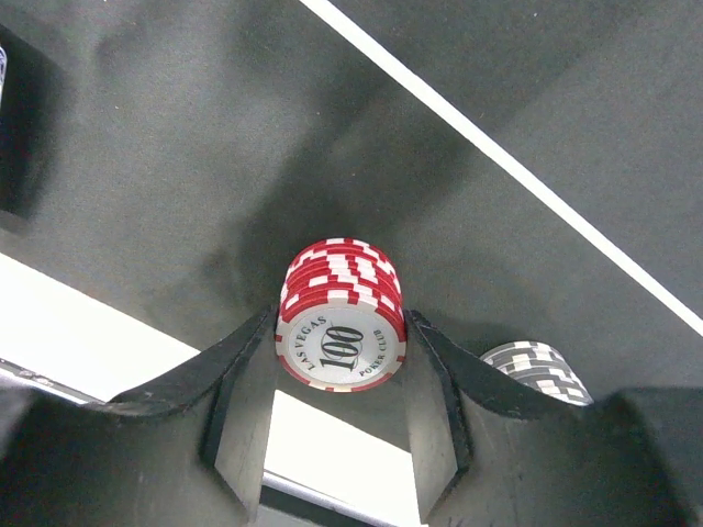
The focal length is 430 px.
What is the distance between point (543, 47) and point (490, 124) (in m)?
0.022

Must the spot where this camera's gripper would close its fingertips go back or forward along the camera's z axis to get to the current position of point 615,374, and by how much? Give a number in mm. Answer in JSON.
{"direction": "forward", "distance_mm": 29}

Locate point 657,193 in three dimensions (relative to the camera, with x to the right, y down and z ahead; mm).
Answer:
(95, -21, 132)

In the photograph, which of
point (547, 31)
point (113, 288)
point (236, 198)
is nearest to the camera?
point (547, 31)

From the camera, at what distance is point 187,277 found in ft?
0.509

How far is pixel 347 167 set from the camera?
13.1cm

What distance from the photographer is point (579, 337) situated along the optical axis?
167mm

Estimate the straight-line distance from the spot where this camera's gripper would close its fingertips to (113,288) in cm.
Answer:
8.6

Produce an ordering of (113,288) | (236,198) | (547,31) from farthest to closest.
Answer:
(113,288) > (236,198) > (547,31)

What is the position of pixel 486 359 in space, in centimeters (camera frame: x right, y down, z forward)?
(5.4, 3.8, 17.0)

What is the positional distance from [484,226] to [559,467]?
103mm

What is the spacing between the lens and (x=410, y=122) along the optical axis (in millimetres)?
122

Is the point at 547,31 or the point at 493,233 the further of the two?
the point at 493,233

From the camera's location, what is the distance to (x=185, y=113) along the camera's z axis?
0.402ft

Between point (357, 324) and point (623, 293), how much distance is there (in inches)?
4.00

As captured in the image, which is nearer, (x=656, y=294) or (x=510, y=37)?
(x=510, y=37)

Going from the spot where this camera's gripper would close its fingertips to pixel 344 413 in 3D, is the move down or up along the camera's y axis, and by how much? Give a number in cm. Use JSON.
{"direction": "down", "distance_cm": 5.0}

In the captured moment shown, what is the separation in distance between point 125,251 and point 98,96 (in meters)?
0.053

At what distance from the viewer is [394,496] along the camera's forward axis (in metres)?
0.237

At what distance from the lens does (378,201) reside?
13.6 centimetres

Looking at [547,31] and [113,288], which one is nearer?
[547,31]

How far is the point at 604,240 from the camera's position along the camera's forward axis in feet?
0.467

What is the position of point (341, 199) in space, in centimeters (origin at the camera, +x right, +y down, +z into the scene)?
(-0.3, -2.0, 13.6)

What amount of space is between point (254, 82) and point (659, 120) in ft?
0.372

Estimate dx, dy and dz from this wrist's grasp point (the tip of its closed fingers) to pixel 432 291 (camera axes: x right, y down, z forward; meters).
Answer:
(0.033, -0.008, 0.007)

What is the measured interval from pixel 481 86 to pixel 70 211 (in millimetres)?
134

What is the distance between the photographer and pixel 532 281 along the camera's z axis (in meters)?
0.152
